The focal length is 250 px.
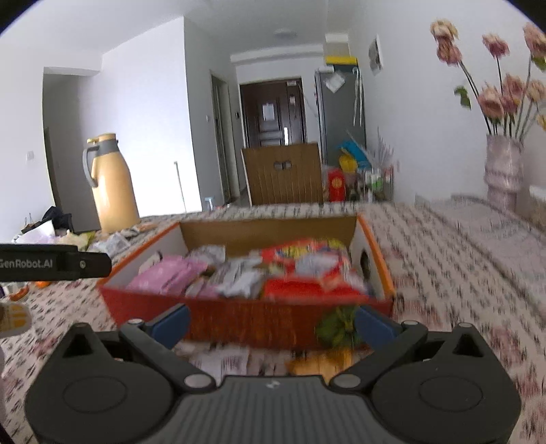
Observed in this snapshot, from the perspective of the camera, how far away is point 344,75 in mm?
2411

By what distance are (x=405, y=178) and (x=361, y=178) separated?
0.521 metres

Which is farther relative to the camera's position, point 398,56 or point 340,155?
point 340,155

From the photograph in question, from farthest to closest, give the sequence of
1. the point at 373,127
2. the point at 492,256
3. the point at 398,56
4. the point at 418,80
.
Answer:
the point at 373,127
the point at 398,56
the point at 418,80
the point at 492,256

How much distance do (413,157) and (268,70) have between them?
147.43 inches

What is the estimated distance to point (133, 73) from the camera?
2.210 meters

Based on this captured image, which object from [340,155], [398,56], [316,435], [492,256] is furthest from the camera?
[340,155]

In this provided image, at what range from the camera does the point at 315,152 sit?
1.210 meters

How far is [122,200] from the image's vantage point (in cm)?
65.2

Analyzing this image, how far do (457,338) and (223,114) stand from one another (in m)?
4.274

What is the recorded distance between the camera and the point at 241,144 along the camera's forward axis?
4.275 metres

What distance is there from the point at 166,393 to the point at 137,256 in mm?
330

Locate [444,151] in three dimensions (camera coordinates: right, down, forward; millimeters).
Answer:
(836, -469, 982)

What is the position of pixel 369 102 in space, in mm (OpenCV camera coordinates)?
(1029, -1570, 2303)

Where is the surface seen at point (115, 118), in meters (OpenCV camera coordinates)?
(-2.038, -1.638, 2.473)

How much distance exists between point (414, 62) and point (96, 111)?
360.6 centimetres

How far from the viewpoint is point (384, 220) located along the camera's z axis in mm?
556

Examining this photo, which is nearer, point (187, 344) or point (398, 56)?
point (187, 344)

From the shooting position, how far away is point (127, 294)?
0.775 ft

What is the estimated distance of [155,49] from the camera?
6.781ft

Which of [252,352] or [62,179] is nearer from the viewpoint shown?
[252,352]

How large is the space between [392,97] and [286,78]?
3087mm

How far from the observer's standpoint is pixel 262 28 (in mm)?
2580
